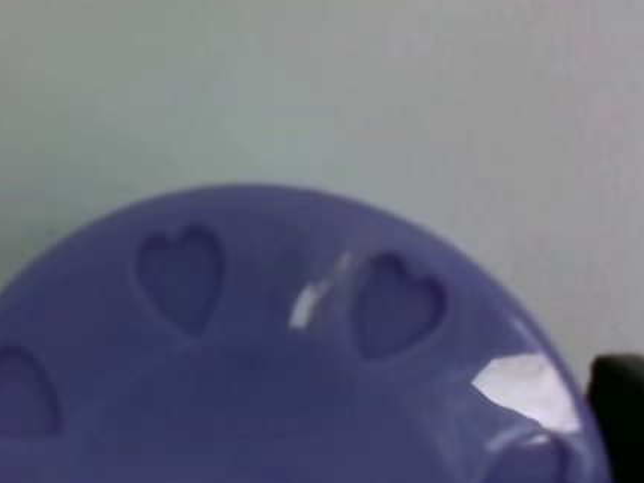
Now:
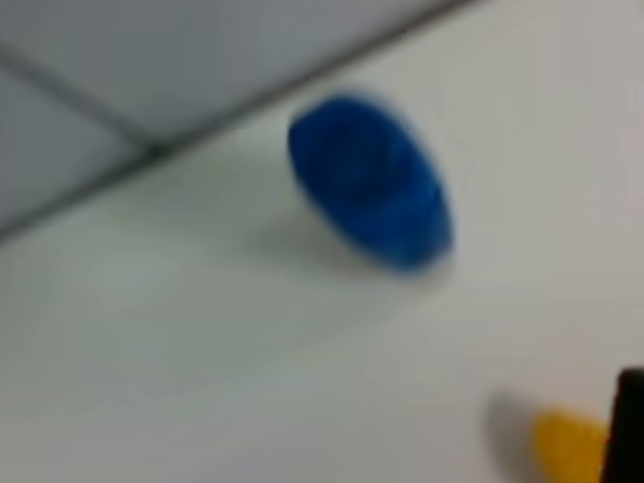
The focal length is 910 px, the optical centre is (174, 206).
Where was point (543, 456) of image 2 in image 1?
out of view
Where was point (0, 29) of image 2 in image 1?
out of view
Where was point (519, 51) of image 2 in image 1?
out of view
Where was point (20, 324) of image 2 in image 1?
out of view
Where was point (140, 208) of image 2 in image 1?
out of view
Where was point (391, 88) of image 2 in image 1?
out of view
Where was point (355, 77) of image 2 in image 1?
out of view
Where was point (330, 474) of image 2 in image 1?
out of view
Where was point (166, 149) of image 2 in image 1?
out of view
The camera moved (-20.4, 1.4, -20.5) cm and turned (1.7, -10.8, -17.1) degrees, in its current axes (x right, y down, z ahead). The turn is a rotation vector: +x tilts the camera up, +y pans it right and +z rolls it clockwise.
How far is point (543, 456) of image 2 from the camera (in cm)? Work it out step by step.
Match in image 1: out of view, so can't triangulate
Depth ≈ 34.1 cm
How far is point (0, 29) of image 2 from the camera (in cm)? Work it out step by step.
Match in image 1: out of view, so can't triangulate
Depth ≈ 31.3 cm
